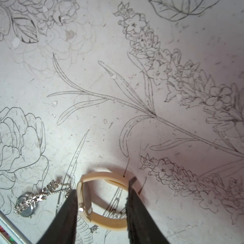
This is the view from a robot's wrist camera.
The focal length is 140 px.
Q: Where along the depth axis is the loose cream watch at (86,200), counting from the camera? Say it as you would aloud.
A: One hundred forty-six millimetres
Q: For alignment with the loose cream watch at (86,200), is a rightward move of the end effector required? (yes/no)
A: No
Q: Along the tool's up/down axis, how far is the loose cream watch at (86,200) from the gripper's pointing line? Say it as you would aloud.
A: Down fifty millimetres
